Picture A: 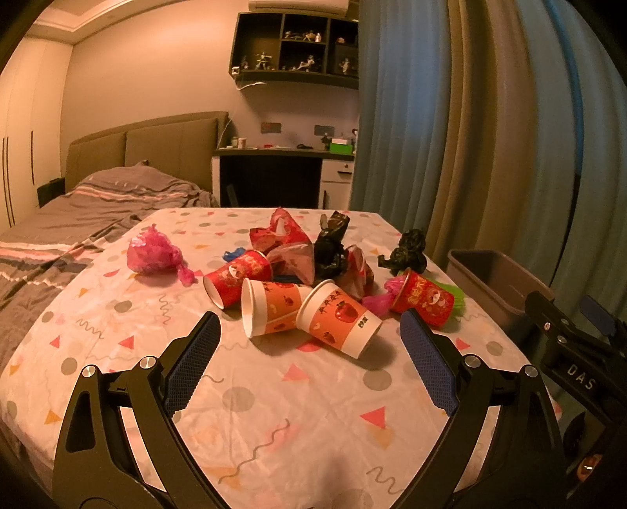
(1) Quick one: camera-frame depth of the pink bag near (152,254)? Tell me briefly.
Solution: Roughly 13.1 inches.
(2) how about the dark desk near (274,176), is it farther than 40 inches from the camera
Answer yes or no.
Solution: Yes.
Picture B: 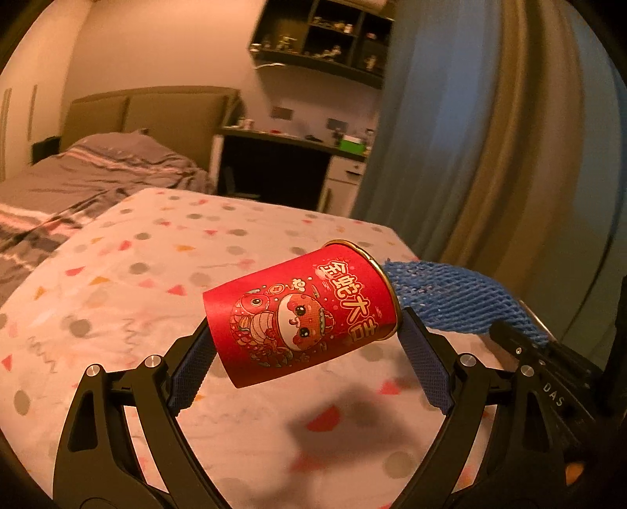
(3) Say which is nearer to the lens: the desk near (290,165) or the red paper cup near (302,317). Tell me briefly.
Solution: Closer: the red paper cup
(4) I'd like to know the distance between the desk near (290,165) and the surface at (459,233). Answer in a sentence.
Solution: They're about 46.6 inches apart.
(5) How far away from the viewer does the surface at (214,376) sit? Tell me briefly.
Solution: Estimated at 7.7 inches.
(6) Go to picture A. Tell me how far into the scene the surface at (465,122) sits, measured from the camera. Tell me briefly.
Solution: Around 18.6 inches.
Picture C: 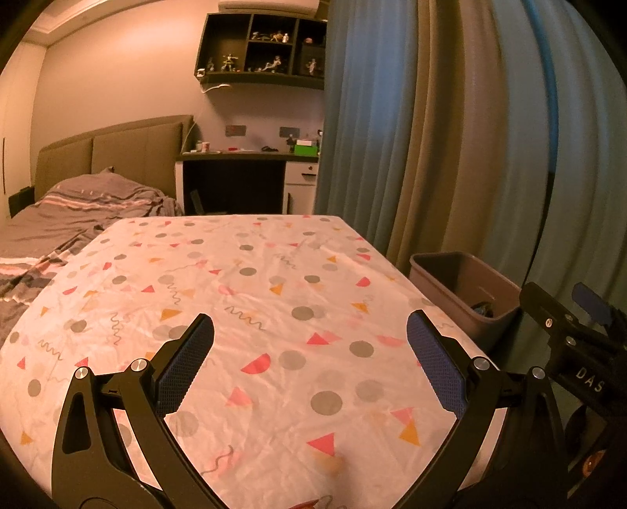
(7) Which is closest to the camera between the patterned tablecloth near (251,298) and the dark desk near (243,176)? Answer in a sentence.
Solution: The patterned tablecloth is in front.
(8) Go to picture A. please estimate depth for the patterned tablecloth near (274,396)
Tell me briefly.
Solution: 7.9 inches or so.
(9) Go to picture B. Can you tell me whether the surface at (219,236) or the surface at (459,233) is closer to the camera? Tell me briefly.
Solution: The surface at (219,236), by the look of it.
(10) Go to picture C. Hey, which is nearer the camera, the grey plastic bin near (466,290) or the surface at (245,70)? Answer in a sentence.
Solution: The grey plastic bin near (466,290) is closer to the camera.
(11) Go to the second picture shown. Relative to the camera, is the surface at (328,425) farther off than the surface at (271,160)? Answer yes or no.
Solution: No.
